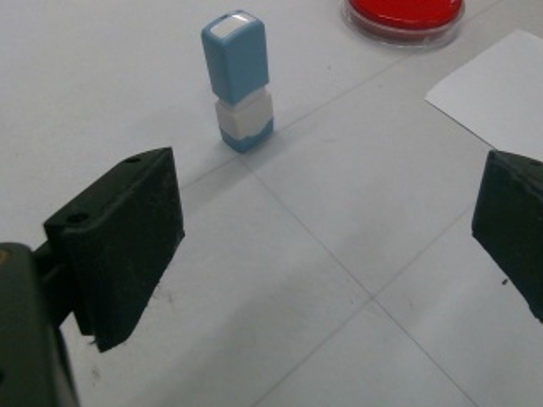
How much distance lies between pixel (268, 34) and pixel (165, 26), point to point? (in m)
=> 0.066 m.
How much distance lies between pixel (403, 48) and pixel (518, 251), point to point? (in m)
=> 0.184 m.
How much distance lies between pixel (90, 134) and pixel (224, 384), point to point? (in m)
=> 0.136 m.
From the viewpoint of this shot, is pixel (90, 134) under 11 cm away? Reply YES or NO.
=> NO.
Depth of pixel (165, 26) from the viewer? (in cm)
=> 24.1 cm.
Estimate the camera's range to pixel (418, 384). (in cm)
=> 12.2 cm.
